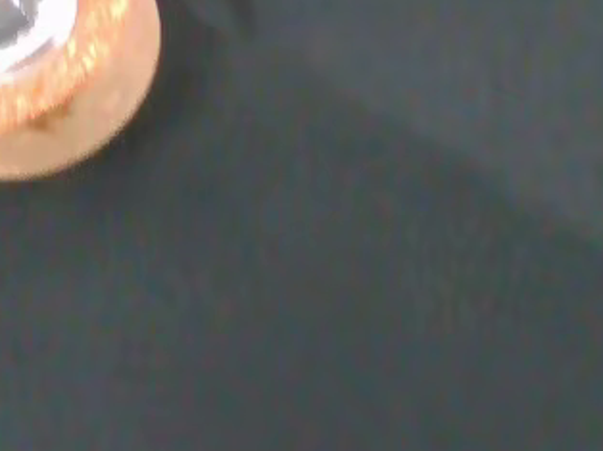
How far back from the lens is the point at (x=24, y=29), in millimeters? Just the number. 295
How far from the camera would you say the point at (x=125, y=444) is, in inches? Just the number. 11.5
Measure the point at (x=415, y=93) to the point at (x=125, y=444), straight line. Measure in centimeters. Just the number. 11.9
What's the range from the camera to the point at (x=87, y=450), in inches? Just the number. 11.5
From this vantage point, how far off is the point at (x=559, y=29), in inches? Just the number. 12.4
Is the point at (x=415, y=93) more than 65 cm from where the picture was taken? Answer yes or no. no
